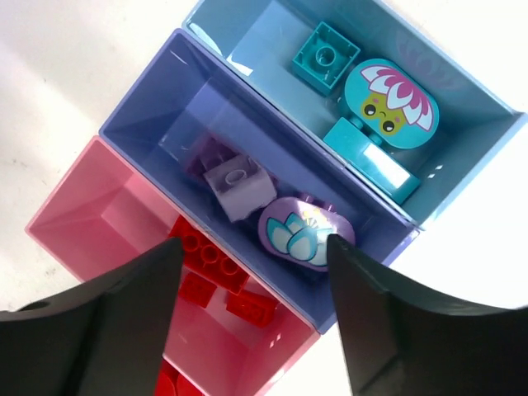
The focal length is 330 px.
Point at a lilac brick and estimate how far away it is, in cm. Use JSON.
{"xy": [239, 188], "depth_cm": 19.8}
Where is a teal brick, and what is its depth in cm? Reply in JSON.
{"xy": [326, 56], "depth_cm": 21.5}
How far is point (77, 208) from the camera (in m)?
0.217
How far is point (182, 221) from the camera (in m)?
0.226
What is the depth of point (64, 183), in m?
0.186
